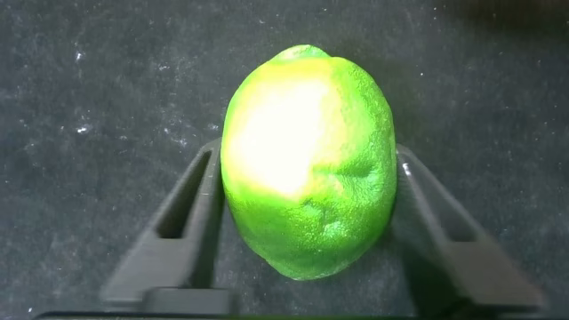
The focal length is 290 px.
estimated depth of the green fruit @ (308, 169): 8.4 centimetres
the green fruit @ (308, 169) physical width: 6.1 centimetres
